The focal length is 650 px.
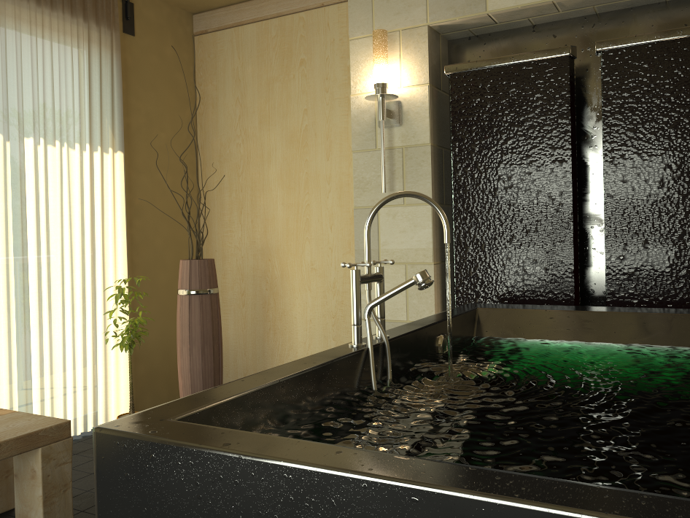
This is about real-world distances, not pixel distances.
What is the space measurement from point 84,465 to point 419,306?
1.84 m

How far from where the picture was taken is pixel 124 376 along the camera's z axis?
12.7 ft

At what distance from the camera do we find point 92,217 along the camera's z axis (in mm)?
3671

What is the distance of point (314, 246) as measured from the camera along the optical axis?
4.09 metres

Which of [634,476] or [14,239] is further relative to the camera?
[14,239]

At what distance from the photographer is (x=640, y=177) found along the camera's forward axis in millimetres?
2893

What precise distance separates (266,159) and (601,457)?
331 cm

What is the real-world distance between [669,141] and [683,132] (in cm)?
6

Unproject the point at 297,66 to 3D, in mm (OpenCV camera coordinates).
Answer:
(-299, -1227, 4086)

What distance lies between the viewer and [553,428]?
146cm

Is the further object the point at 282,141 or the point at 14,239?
the point at 282,141

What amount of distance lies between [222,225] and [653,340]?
2875 mm

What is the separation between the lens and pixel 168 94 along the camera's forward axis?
4263 mm

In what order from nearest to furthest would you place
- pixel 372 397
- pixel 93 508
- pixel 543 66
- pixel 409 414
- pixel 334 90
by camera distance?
1. pixel 409 414
2. pixel 372 397
3. pixel 93 508
4. pixel 543 66
5. pixel 334 90

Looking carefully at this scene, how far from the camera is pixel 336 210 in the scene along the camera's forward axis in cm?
400

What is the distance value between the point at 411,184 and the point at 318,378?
1.94m

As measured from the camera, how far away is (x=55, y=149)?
3456 millimetres

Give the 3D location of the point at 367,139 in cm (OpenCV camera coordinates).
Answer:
(12, -65, 351)

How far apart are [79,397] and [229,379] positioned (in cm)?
111

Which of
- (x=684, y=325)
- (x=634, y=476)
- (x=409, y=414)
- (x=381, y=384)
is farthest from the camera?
(x=684, y=325)

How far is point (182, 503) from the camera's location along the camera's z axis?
1.05 m

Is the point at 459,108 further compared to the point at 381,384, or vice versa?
the point at 459,108

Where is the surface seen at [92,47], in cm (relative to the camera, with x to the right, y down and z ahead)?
(-145, -121, 367)
